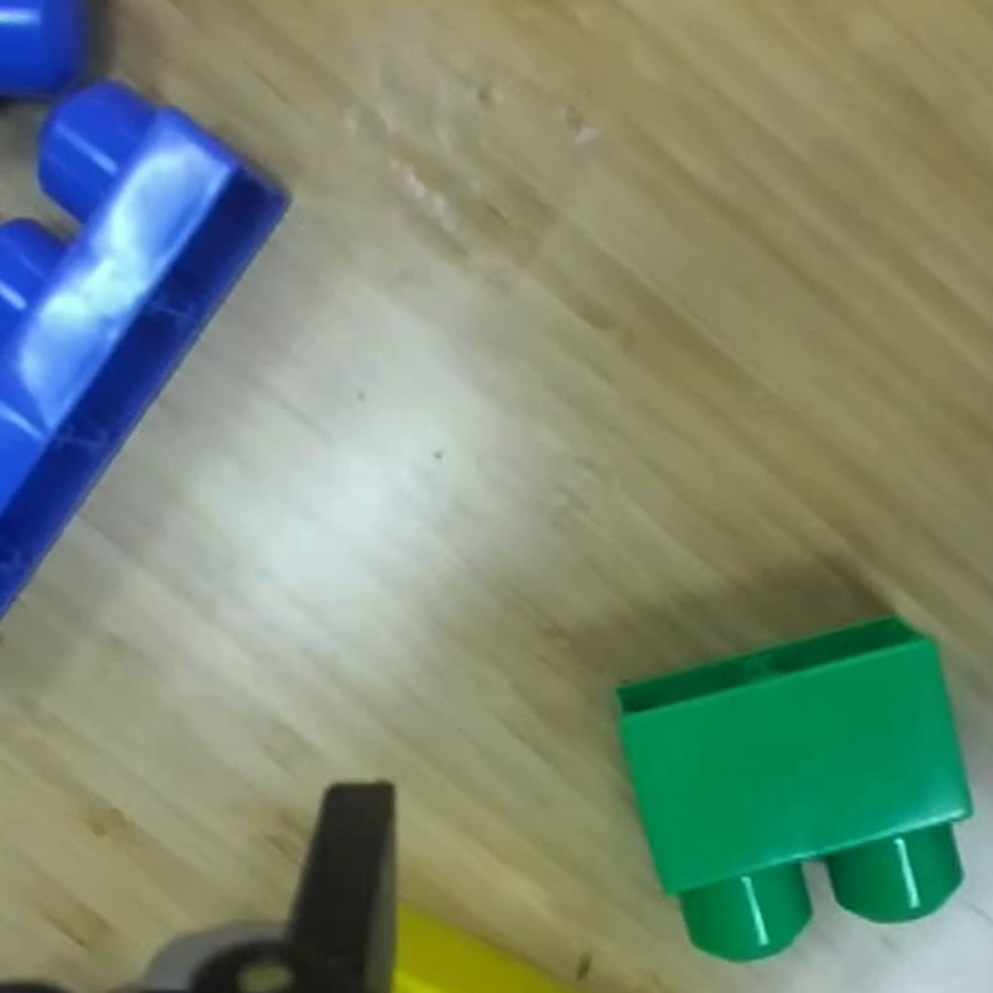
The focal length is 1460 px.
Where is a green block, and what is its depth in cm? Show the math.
Pixel: (790, 740)
Endpoints: (646, 833), (959, 752)
Size in the image = sqrt((959 - 646)^2 + (833 - 752)^2) = 323 px
True size ≈ 6.3 cm
Depth = focal length * true size / size in the image = 1460 * 6.3 / 323 = 28.5 cm
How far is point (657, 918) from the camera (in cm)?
33.4
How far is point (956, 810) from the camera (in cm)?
28.8
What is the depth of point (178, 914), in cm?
33.8
